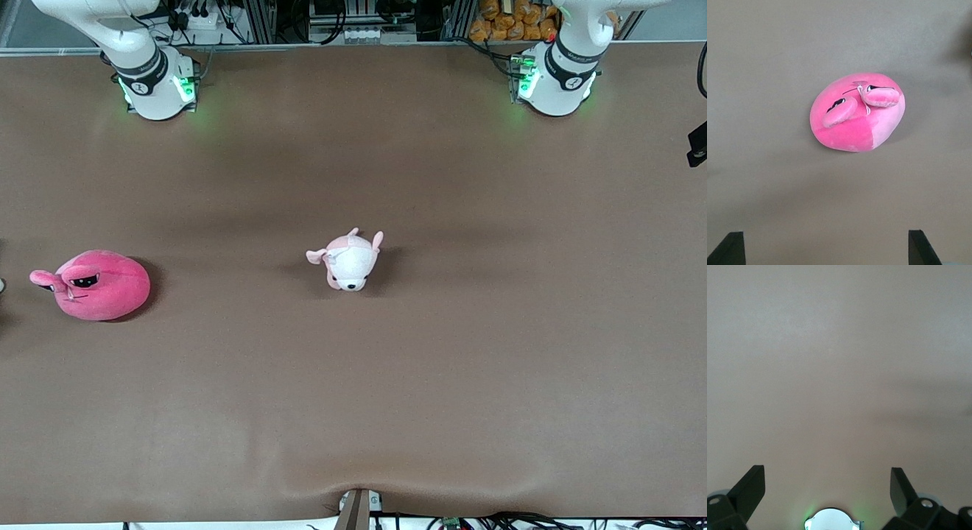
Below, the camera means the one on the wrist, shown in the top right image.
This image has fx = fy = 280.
For alignment with the pink toy at (857, 115), the direction of travel is right.
The axial distance from the jaws to the pink toy at (857, 115) is 305 mm.
